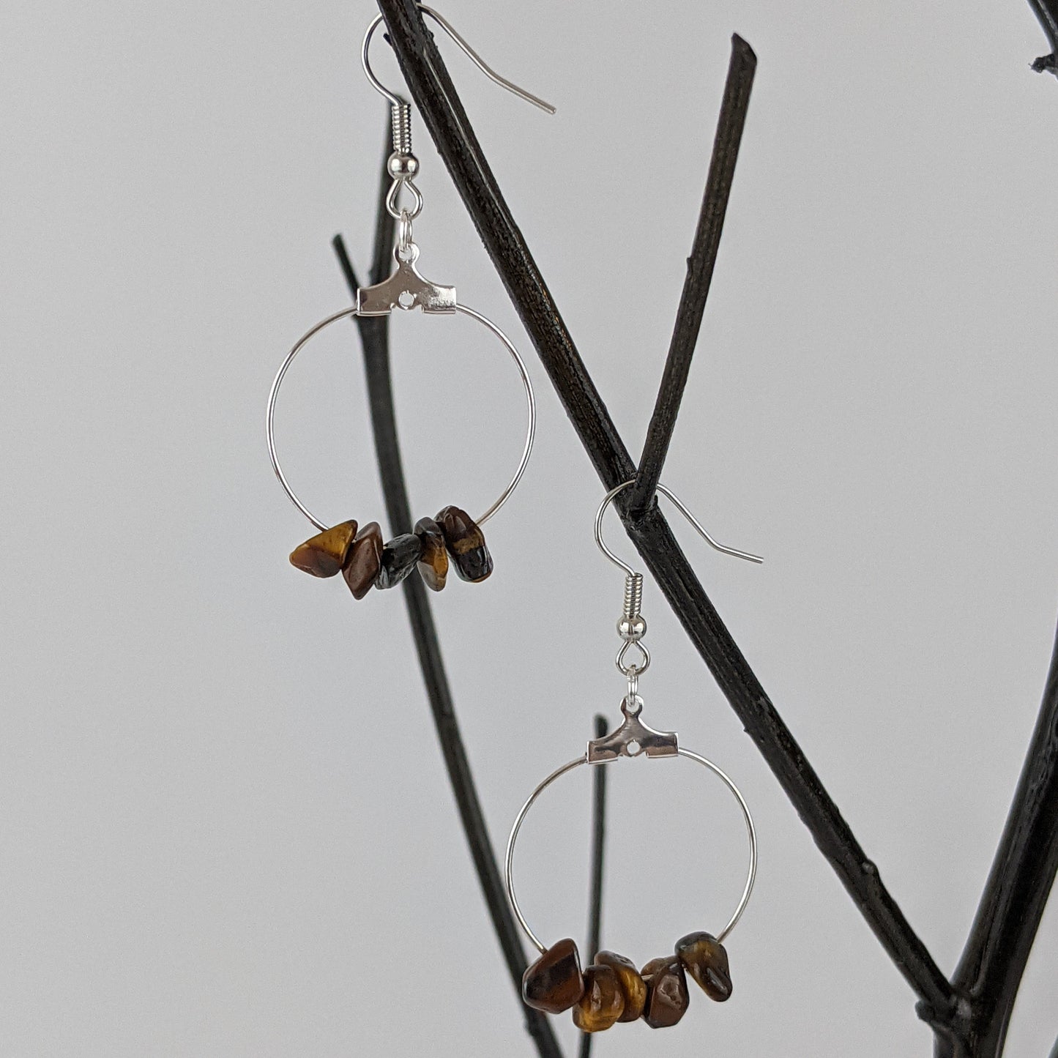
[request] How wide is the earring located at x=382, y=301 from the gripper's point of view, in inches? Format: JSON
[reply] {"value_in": 1.0}
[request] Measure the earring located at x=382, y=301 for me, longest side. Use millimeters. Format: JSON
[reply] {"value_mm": 56}
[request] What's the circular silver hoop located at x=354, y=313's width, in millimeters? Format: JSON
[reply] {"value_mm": 26}
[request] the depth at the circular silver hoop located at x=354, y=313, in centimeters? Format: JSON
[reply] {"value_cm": 19.0}
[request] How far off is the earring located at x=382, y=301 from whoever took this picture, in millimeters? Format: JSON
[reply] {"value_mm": 184}
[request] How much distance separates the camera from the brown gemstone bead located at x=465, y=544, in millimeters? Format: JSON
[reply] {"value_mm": 185}
